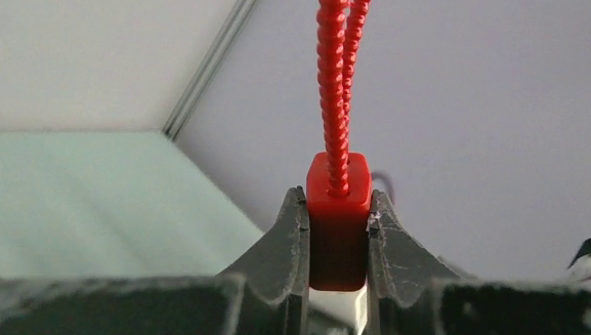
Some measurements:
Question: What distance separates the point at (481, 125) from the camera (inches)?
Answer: 29.8 in

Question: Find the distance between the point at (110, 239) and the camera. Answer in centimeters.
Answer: 68.6 cm

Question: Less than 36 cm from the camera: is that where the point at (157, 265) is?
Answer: no

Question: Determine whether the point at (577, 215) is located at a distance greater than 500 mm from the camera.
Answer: yes

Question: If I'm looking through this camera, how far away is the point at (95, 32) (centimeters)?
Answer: 75.9 cm

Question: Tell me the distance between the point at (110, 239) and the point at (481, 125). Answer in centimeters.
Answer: 63.3 cm

